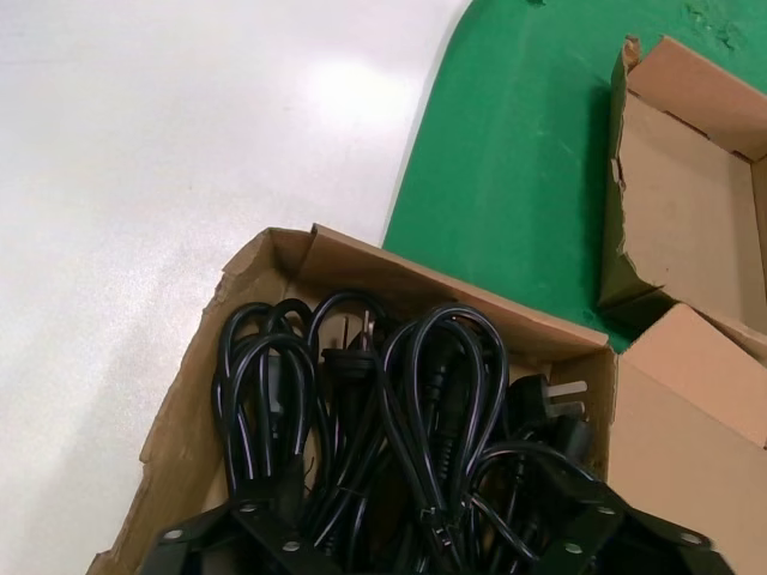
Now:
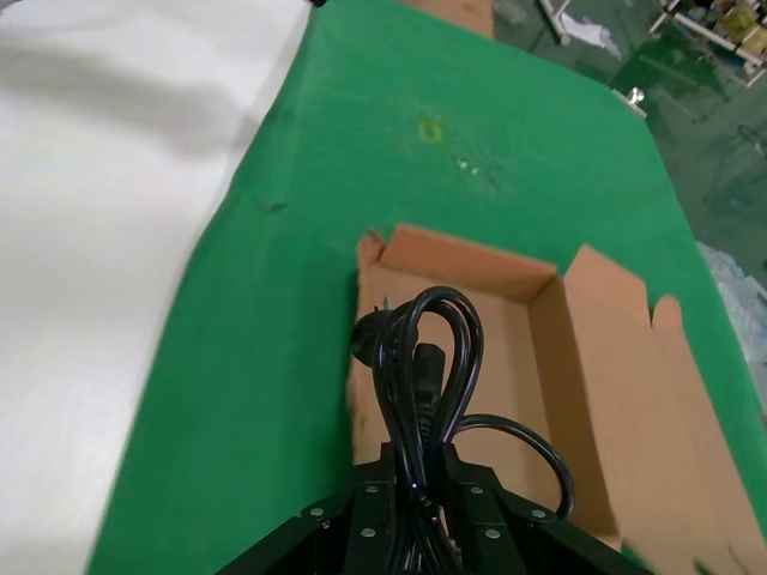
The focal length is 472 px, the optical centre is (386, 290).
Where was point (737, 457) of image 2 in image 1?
out of view
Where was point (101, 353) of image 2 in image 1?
[383, 87]
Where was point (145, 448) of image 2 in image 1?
[423, 175]
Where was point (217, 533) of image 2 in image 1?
[481, 262]
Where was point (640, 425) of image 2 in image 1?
out of view
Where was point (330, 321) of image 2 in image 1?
[573, 122]
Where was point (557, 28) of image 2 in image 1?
out of view
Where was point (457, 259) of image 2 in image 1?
[706, 91]
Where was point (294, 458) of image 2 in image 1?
[542, 225]
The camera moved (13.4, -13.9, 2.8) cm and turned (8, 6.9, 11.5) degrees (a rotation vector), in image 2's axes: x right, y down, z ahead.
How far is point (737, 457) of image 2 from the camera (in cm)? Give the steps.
Same point in image 1: out of view, so can't triangulate
Depth ≈ 49.4 cm
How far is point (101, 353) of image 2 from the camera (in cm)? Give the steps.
Same point in image 1: (383, 87)
Lens distortion: small
With the camera's turn undone = (383, 87) rotated by (-8, -6.9, -11.5) degrees = (295, 169)
Disparity in x = 295 − 101 = 194 px
Pixels from centre = 295 − 386 = -91 px
Depth = (focal length × move right − pixels from centre × move ahead) / disparity = (472 × 13.4 − (-91) × 2.8) / 194 = (6324.8 − (-254.8)) / 194 = 6579.6 / 194 = 33.9 cm
